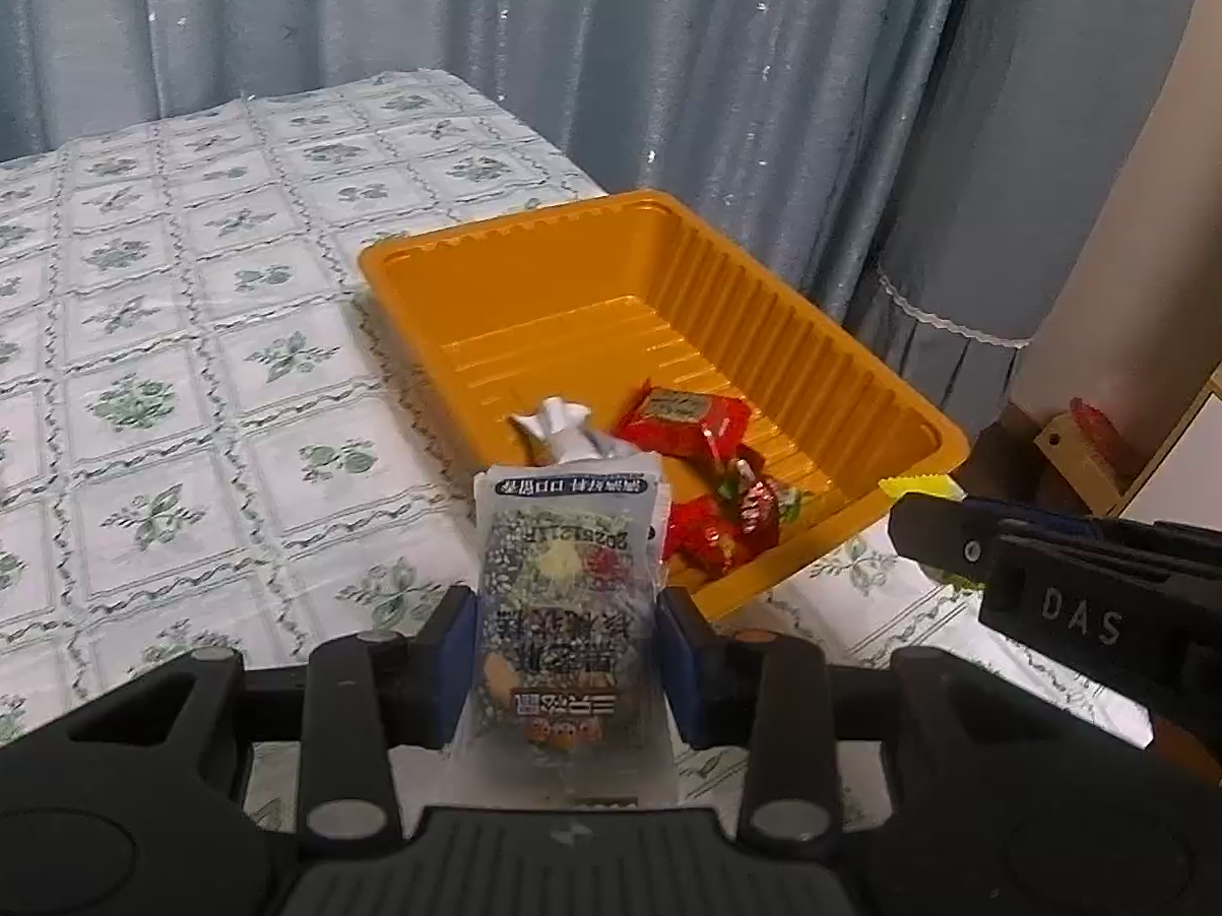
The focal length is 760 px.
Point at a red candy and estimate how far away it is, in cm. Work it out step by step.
Location: (688, 424)
Edge pixels: (634, 403), (741, 441)
Apparent size = √((741 − 634)² + (441 − 403)²) = 114 px
Actual size ≈ 5.9 cm
Distance = focal length × actual size ÷ apparent size = 760 × 5.9 ÷ 114 = 39.3 cm
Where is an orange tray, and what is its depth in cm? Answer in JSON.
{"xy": [580, 301], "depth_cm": 48.6}
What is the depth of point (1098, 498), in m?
1.19
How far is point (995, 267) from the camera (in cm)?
117.8
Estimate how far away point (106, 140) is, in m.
0.63
